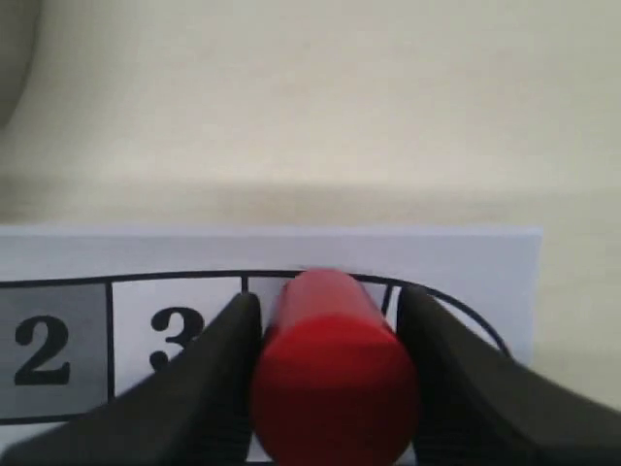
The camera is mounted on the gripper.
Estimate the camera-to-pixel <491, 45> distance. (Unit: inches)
6.6
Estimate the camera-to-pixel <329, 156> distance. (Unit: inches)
6.5
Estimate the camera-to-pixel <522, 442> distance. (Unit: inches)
2.1
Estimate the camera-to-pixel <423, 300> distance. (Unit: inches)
4.2
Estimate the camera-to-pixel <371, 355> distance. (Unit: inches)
3.6
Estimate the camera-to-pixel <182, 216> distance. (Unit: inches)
6.4
